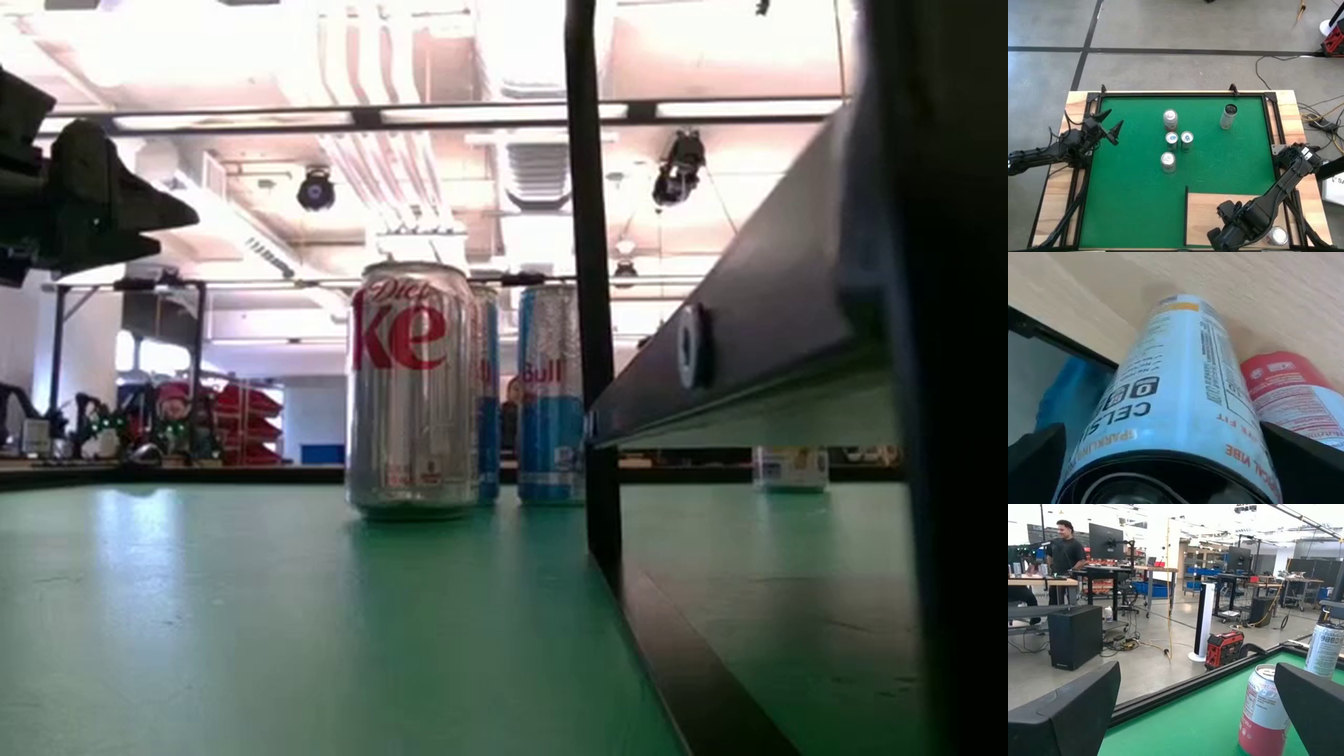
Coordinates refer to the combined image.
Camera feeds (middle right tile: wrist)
Figure out the distance from the fingertips to the white can near (1177,418). Give it in millimeters. Answer in JSON.
Answer: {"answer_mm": 33}
